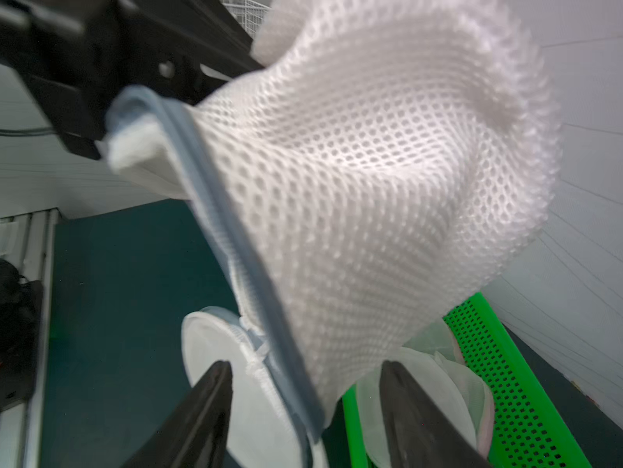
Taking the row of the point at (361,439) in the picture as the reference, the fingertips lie above it.
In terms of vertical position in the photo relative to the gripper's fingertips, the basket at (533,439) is further down.
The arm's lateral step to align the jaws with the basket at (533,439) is 298 mm to the right.
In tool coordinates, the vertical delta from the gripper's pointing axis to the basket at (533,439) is 295 mm down.
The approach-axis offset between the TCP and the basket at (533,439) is 130 mm.
